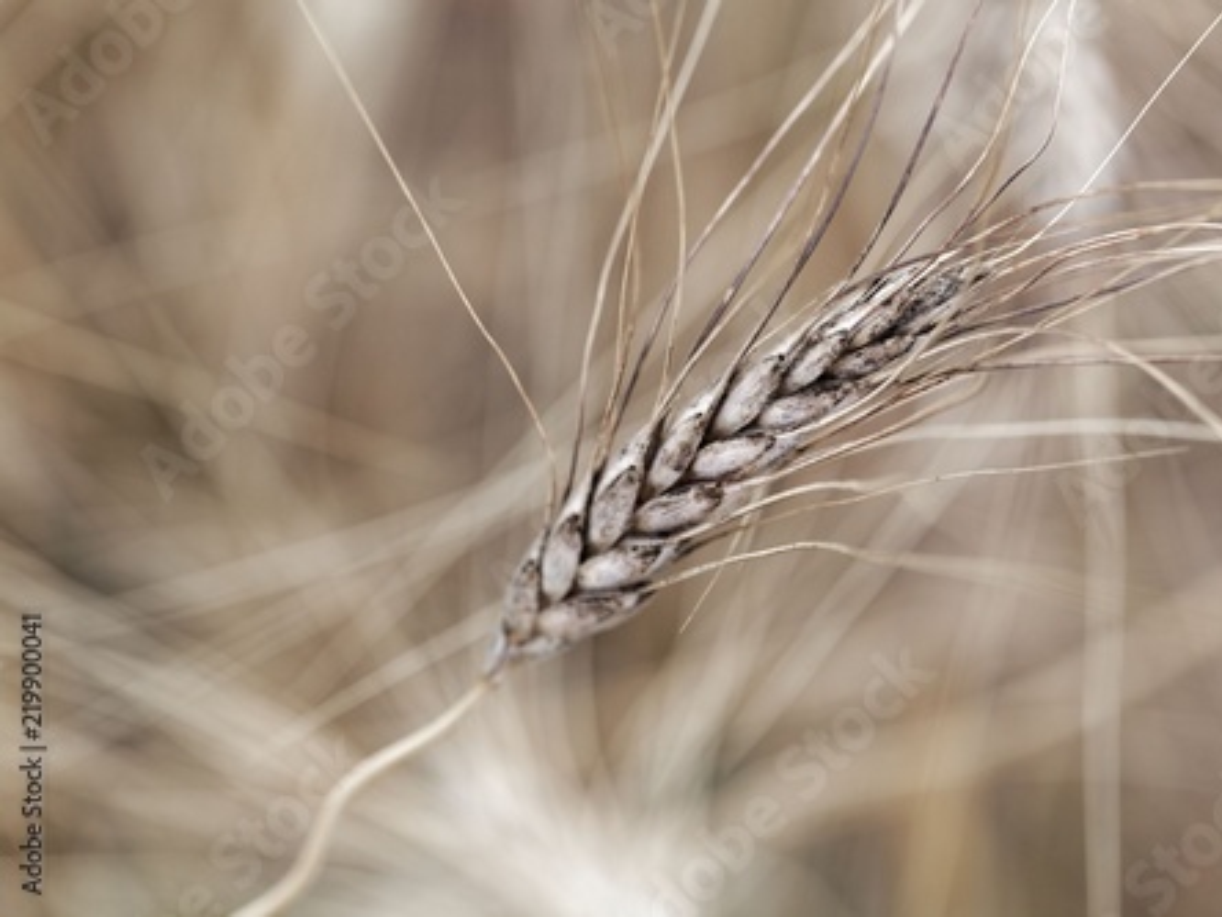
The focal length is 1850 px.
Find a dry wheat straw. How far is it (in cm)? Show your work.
Location: (716, 458)
Edges: (491, 662), (964, 271)
Size in pixels = √((964 − 491)² + (662 − 271)²) = 614 px
Physical size ≈ 7.0 cm
Distance = focal length × physical size / size in pixels = 1850 × 7.0 / 614 = 21.1 cm
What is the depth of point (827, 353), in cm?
20.4
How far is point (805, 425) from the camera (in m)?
0.208
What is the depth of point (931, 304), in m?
0.203
